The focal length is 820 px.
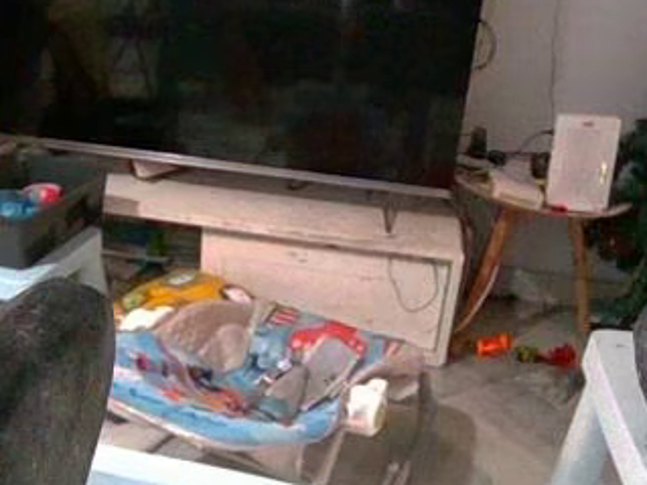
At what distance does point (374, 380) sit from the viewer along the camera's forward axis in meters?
1.18

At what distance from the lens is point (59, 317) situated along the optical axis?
8.7 cm

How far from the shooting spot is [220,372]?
1346mm

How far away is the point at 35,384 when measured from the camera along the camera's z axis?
7.6cm

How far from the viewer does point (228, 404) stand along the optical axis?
4.066 ft

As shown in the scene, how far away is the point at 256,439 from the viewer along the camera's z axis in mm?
972

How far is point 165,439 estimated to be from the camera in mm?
1453

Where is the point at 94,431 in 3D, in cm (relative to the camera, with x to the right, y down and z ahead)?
(-2.7, 2.2, 9.4)

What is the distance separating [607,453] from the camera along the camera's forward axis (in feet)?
3.37

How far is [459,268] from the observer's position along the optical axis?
169.9cm
